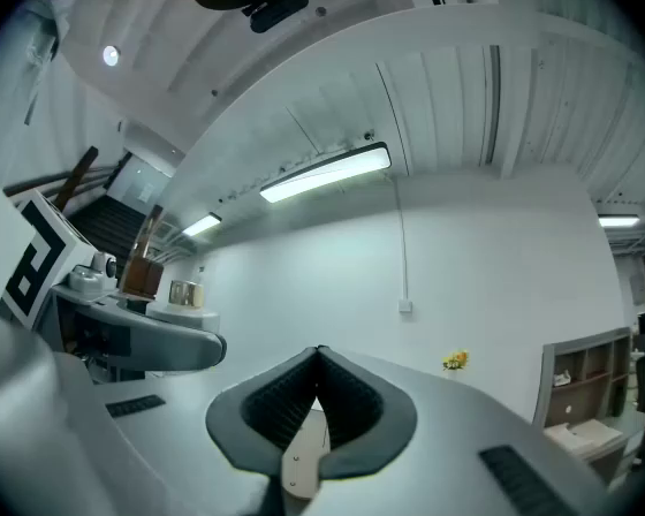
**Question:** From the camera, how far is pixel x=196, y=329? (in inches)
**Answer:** I'd say 4.1 inches.

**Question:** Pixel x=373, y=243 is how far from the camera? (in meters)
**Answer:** I'd say 1.480 meters.

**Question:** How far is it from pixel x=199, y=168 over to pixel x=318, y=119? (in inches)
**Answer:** Approximately 55.5 inches.

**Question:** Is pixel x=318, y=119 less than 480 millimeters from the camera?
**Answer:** nope

